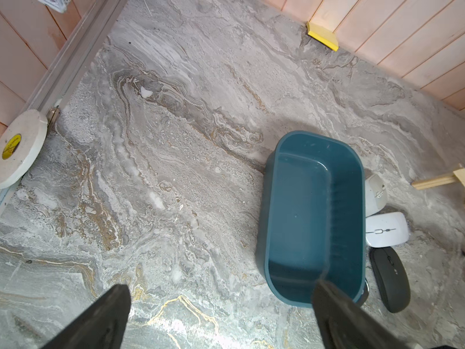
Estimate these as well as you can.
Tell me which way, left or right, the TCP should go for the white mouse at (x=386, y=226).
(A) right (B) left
(A)
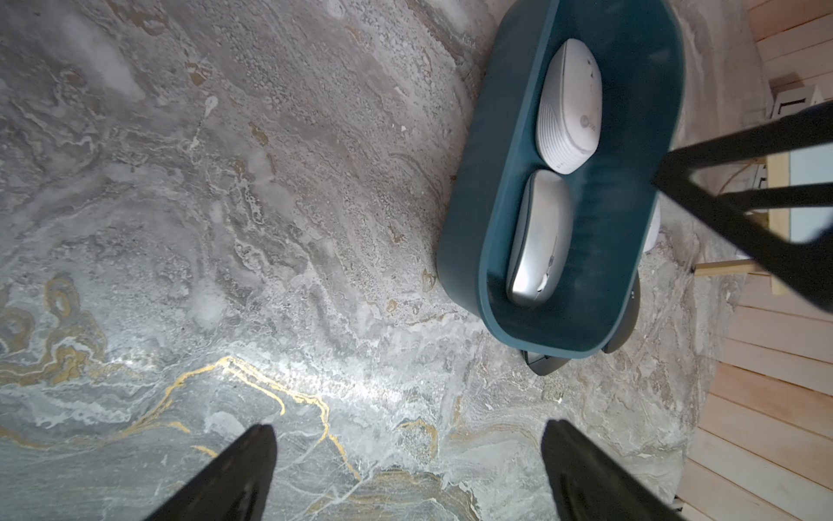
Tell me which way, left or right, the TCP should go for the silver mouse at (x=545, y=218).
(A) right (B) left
(A)
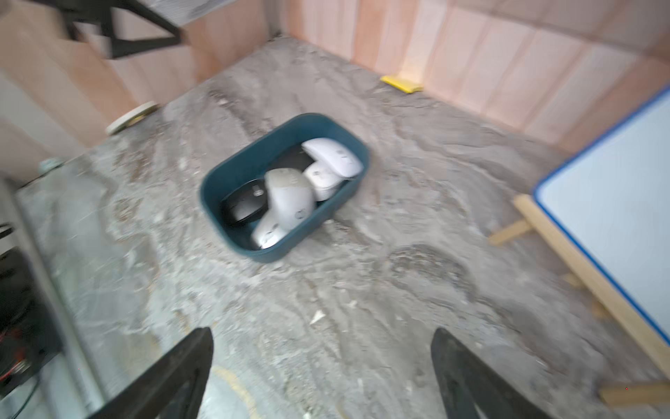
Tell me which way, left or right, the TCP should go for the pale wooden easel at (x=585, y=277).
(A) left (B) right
(B)
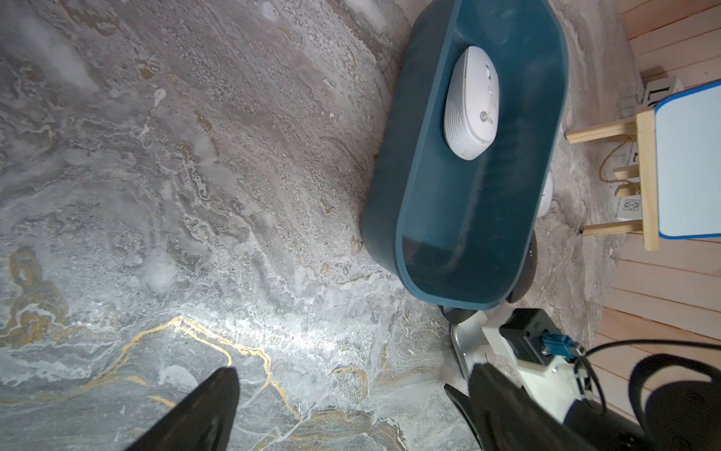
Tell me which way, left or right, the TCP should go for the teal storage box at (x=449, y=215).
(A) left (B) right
(B)
